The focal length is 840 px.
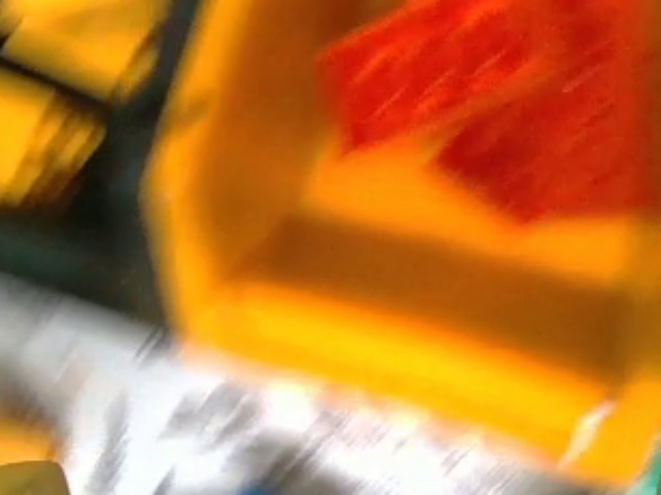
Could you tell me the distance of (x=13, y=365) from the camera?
27.9 cm

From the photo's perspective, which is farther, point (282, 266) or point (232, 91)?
point (282, 266)

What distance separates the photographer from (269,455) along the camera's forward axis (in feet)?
0.839

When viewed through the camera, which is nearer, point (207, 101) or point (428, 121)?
point (207, 101)

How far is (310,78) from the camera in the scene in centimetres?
23.5

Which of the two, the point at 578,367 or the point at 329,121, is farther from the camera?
the point at 329,121

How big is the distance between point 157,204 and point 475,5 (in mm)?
92

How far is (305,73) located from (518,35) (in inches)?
2.40

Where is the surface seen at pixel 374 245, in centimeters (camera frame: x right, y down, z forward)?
(1.3, -0.1, 25.0)

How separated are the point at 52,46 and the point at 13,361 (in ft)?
0.342

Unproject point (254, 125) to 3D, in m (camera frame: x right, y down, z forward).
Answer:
(-0.019, -0.031, 0.209)

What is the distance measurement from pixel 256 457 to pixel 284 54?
121 millimetres

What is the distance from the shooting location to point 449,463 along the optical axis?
9.58 inches

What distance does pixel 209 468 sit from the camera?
0.260 m

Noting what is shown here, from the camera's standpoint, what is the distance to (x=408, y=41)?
0.211 metres

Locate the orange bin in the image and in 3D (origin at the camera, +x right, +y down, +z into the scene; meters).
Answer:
[413, 331], at (0.020, 0.020, 0.207)

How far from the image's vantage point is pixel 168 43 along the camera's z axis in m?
0.191

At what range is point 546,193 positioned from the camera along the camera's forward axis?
0.683 ft
